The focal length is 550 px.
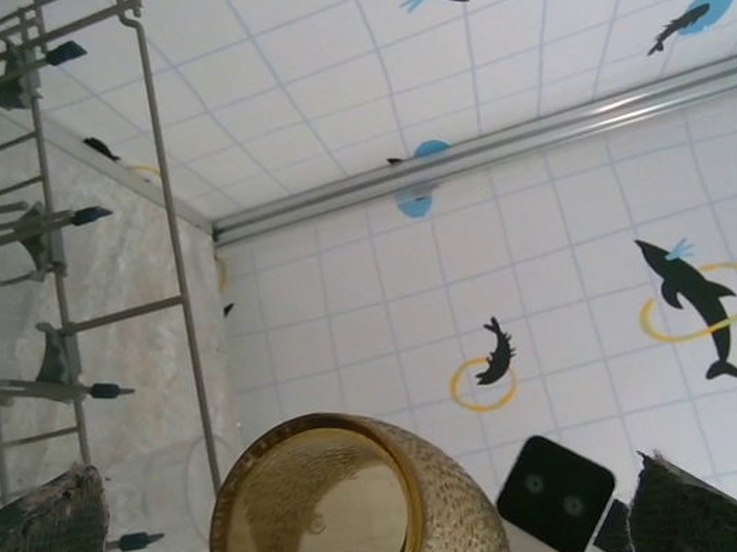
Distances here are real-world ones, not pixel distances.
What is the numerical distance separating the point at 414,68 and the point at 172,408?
415 millimetres

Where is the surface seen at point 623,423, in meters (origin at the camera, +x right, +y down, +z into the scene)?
(0.296, 0.171, 0.631)

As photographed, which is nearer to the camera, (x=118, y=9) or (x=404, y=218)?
(x=118, y=9)

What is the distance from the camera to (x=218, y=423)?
612mm

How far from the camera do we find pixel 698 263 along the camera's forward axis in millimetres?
649

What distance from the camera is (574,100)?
0.682 metres

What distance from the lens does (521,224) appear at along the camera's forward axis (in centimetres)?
71.1

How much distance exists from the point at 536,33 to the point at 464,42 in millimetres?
72

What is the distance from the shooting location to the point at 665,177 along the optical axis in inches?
26.69

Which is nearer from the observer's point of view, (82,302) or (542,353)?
(82,302)

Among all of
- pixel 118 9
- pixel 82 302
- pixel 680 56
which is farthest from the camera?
pixel 680 56

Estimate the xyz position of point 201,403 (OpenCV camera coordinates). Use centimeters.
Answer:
(-9.1, 7.0, 29.6)

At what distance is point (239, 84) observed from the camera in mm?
528

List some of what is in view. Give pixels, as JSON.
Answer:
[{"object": "tumbler", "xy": [380, 534]}]

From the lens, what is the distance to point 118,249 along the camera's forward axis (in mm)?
524

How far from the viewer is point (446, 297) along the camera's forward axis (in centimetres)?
71.4

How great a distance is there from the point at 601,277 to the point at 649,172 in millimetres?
144

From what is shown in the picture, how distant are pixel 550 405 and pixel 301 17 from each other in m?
0.497
